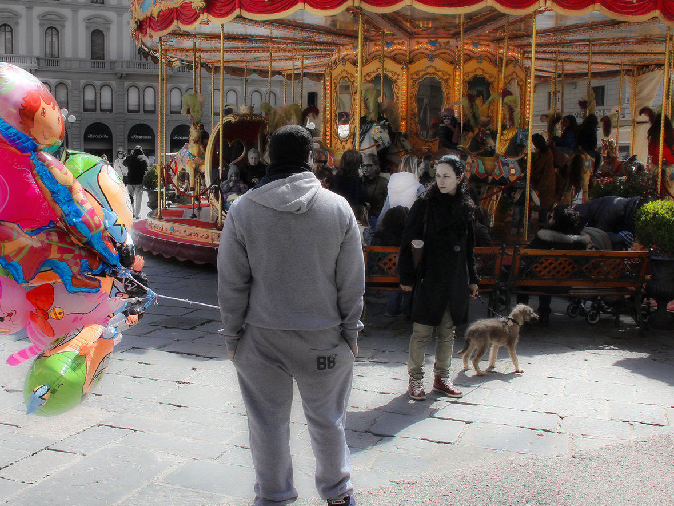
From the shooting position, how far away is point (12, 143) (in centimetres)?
279

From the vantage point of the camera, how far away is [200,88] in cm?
1257

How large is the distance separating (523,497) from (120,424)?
2284mm

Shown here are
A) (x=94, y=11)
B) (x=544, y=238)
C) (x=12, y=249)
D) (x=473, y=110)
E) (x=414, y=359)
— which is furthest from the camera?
(x=94, y=11)

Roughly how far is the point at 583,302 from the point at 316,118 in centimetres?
747

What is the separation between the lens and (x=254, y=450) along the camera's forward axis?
283cm

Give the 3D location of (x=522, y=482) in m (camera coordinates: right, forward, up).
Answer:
(0.91, 3.42, -1.13)

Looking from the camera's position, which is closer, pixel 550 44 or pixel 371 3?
pixel 371 3

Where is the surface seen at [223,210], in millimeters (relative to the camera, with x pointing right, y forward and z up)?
(-1646, 9761, 615)

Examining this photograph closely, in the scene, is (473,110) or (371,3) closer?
(371,3)

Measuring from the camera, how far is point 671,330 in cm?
700

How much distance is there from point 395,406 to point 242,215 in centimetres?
225

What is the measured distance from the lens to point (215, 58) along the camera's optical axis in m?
14.8

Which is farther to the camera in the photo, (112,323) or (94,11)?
(94,11)

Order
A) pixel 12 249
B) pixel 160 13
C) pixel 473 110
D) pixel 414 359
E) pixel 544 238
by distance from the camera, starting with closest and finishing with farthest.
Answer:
1. pixel 12 249
2. pixel 414 359
3. pixel 544 238
4. pixel 160 13
5. pixel 473 110

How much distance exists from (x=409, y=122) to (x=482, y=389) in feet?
23.9

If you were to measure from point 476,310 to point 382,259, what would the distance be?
5.92ft

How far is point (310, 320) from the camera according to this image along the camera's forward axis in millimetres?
2721

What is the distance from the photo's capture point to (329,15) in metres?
7.66

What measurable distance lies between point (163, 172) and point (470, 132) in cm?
565

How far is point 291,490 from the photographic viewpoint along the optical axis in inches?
113

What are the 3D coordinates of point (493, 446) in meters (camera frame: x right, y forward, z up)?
(0.87, 3.89, -1.09)

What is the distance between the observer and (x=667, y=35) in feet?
30.2
